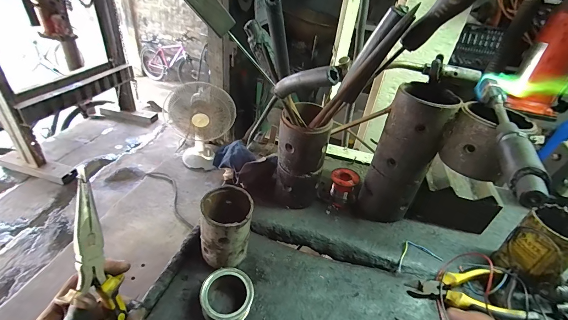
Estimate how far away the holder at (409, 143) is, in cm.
47.5
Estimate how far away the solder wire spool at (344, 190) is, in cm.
52.6
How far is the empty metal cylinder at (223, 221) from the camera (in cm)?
39.3
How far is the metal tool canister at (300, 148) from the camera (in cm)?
48.3
